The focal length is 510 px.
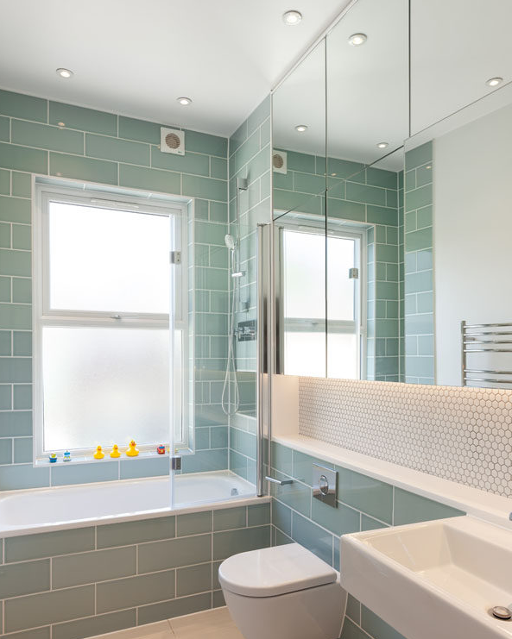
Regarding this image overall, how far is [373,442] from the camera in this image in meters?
2.39

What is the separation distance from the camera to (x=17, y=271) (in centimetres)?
326

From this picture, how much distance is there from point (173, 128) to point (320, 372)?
2116 mm

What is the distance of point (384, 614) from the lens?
1.28 meters

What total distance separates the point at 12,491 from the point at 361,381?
7.37ft

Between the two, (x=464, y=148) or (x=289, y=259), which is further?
(x=289, y=259)

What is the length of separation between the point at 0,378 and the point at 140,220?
4.64 feet

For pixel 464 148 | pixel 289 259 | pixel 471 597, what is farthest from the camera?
pixel 289 259

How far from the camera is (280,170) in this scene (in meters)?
2.96

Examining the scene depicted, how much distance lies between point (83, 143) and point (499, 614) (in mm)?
3370

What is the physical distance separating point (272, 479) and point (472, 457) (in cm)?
131

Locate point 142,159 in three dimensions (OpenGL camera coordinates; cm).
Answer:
(-76, 107, -355)

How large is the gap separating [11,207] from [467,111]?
8.90ft

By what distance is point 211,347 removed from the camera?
3.05 metres

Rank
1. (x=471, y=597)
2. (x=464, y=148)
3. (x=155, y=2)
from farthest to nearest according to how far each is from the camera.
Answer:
(x=155, y=2) > (x=464, y=148) > (x=471, y=597)

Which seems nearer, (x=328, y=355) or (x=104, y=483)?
(x=328, y=355)

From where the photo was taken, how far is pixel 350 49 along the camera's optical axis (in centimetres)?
234

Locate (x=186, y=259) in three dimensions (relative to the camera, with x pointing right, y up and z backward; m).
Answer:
(-0.42, 0.35, -3.10)

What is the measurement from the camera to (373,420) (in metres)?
2.40

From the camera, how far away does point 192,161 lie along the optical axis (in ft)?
12.1

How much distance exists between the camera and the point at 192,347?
3.05 m

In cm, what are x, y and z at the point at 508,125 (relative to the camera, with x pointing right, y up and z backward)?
(75, 57, -150)

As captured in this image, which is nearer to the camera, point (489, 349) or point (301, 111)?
point (489, 349)
